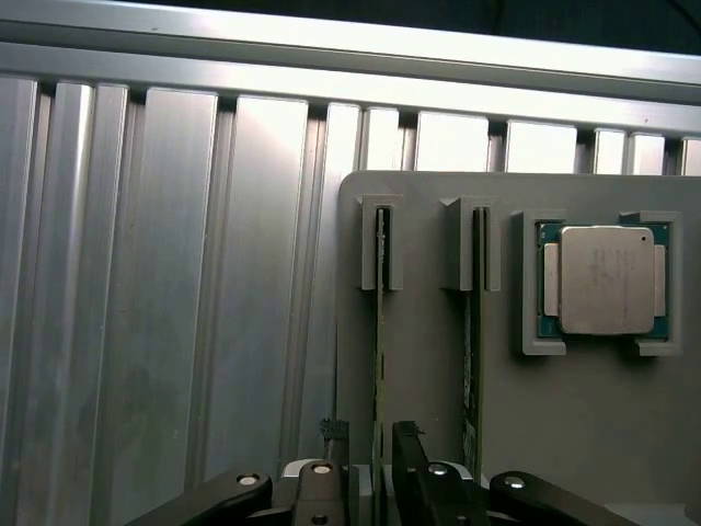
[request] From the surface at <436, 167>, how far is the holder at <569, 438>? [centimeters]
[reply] 12.9 centimeters
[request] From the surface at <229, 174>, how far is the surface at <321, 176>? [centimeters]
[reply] 4.0 centimeters
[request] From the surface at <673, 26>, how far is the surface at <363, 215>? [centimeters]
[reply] 138.1 centimeters
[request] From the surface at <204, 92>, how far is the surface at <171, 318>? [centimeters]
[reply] 9.9 centimeters
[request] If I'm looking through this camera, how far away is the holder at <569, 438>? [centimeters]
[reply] 18.1 centimeters
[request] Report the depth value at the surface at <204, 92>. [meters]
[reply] 0.188 meters
